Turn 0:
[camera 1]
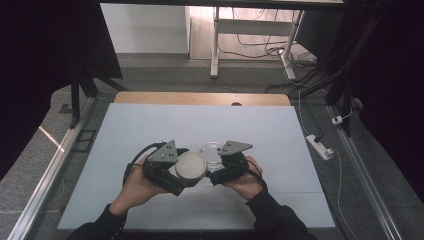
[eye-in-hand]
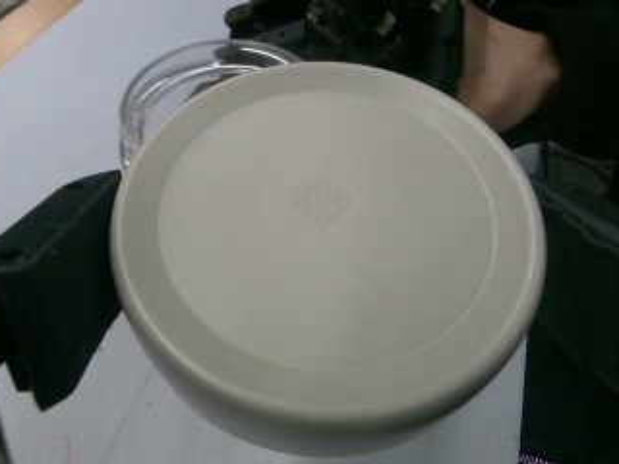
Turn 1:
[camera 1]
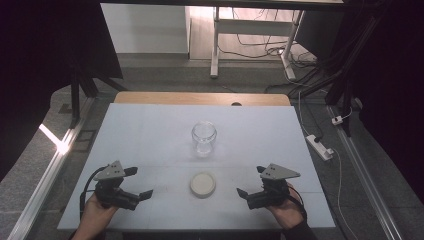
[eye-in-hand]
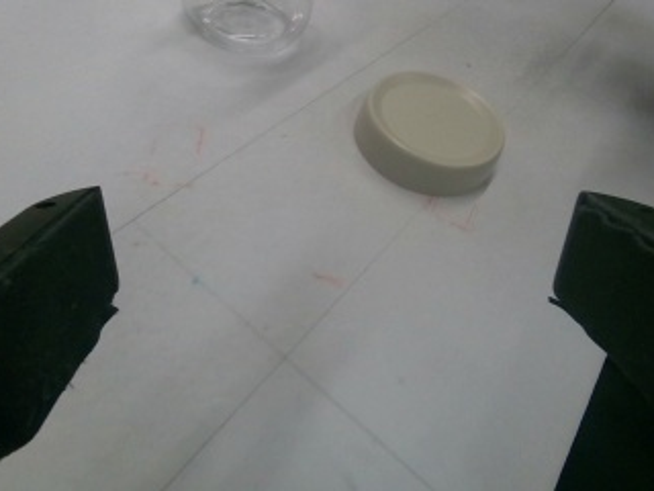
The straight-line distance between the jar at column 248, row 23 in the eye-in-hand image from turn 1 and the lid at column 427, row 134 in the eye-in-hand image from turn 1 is 15.2 centimeters.
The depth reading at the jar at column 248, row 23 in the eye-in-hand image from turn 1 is 29.8 centimeters.
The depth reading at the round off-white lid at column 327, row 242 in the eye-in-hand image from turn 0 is 7.6 centimeters.
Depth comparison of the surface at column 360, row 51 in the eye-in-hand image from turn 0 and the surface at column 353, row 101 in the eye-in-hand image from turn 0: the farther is the surface at column 360, row 51 in the eye-in-hand image from turn 0.
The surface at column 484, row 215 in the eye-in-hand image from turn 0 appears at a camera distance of 7.9 centimeters.
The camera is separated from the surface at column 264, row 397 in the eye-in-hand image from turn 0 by 6.1 centimeters.
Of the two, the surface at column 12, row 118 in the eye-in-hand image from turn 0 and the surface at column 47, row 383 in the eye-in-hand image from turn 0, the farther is the surface at column 12, row 118 in the eye-in-hand image from turn 0.
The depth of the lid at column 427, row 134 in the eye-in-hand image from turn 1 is 24.1 centimeters.
